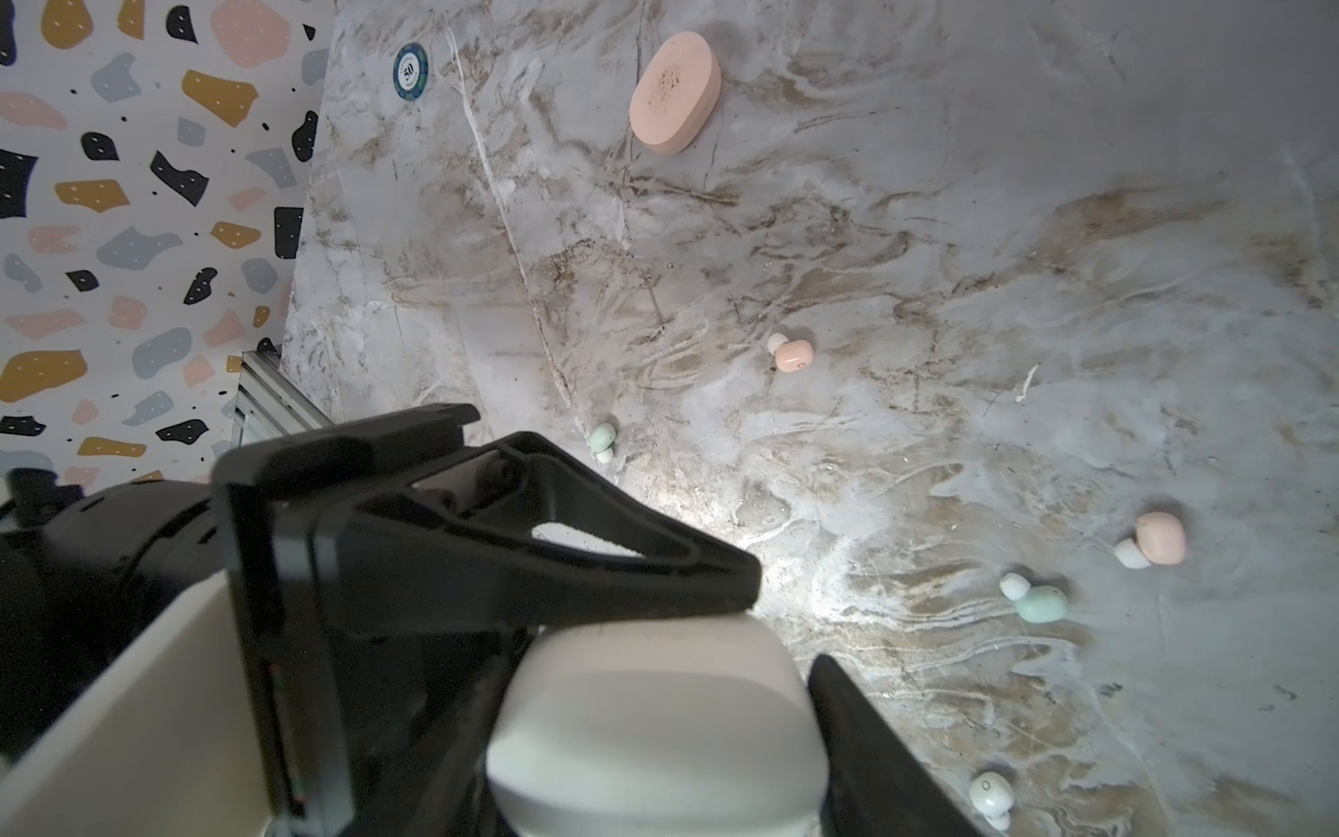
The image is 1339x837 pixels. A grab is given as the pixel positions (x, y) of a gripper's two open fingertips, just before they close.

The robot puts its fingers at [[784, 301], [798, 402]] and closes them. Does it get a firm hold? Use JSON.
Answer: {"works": true}

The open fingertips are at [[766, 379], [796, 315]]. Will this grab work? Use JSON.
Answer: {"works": true}

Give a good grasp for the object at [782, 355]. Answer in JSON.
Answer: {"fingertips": [[783, 389], [799, 319]]}

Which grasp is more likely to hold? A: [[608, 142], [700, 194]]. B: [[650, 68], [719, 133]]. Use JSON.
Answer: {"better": "B", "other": "slips"}

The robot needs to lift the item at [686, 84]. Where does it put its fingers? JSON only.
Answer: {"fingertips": [[653, 43], [751, 100]]}

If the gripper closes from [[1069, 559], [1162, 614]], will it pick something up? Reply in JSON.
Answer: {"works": false, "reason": "misses"}

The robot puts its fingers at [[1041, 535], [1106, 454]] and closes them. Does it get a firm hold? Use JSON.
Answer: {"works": false, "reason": "misses"}

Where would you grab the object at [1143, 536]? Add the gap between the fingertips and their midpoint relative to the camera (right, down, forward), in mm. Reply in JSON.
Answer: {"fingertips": [[1100, 516], [1201, 566]], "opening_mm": 39, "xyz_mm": [225, 54, 214]}

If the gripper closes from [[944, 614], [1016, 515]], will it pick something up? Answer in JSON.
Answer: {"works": false, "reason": "misses"}

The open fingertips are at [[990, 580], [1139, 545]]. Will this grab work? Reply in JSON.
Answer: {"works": false, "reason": "blocked"}

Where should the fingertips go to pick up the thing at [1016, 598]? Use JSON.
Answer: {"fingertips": [[1014, 631], [1041, 558]]}

